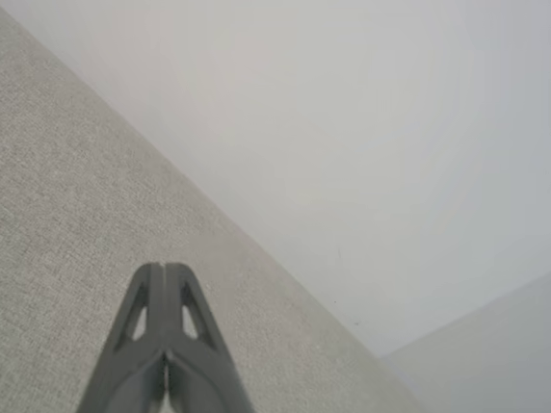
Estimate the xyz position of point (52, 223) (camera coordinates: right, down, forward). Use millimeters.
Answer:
(-121, 10, 241)

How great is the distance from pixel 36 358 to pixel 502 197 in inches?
27.24

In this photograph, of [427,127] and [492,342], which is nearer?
[427,127]

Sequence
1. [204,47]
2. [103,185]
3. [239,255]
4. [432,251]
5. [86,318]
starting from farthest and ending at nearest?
[432,251] > [204,47] > [239,255] > [103,185] > [86,318]

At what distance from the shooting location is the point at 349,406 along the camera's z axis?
0.41 m

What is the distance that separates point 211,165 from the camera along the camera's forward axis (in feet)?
2.20

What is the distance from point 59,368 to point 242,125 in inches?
19.20

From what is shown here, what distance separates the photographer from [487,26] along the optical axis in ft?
1.94

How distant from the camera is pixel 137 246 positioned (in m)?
0.29

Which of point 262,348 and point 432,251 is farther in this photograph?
point 432,251

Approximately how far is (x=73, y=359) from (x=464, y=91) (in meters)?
0.58

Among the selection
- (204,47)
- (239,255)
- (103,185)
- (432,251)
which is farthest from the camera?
(432,251)

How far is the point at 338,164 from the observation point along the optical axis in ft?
2.26

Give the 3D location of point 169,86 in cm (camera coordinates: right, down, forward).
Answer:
(-13.7, -15.9, 60.0)

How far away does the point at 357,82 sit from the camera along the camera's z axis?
62.5 centimetres

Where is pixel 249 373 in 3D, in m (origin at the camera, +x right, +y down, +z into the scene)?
(-0.017, 0.107, 0.308)

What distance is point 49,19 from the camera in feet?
1.75

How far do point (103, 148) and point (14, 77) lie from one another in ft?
0.27

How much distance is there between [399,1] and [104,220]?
45.2 centimetres

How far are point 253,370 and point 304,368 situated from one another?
7.9 centimetres

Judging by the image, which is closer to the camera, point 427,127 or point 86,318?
point 86,318

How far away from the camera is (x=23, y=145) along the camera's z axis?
0.26 metres

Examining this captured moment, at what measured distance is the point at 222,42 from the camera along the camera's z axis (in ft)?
1.91
